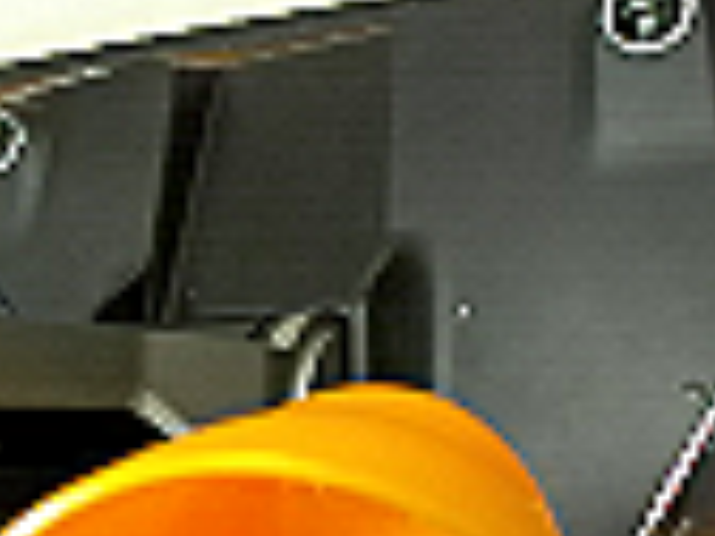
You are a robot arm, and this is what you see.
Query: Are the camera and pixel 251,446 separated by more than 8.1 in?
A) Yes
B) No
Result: B)
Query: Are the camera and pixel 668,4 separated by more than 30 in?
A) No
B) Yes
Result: A)
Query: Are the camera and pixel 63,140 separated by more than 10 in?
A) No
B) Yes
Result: B)
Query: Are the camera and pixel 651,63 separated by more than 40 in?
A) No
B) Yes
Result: A)
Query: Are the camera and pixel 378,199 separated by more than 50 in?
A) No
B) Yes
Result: A)
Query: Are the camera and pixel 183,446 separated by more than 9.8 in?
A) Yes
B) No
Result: B)
